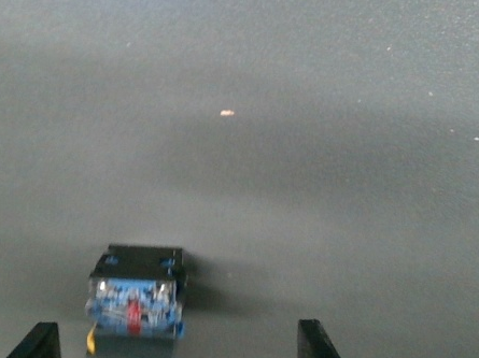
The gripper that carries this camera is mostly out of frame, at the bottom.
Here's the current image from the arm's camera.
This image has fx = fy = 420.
[INFO] end effector tip to the red-capped button at [137, 323] distance: 2.0 cm
